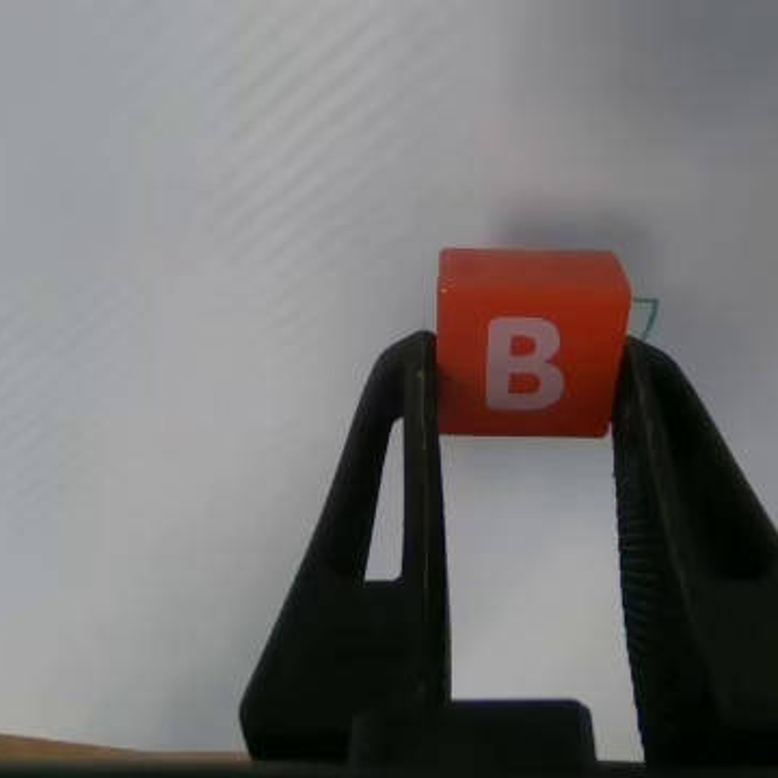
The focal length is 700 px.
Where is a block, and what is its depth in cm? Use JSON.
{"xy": [532, 303], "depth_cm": 11.4}
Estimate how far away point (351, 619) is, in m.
0.076
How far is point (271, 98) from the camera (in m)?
0.145
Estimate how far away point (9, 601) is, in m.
0.244
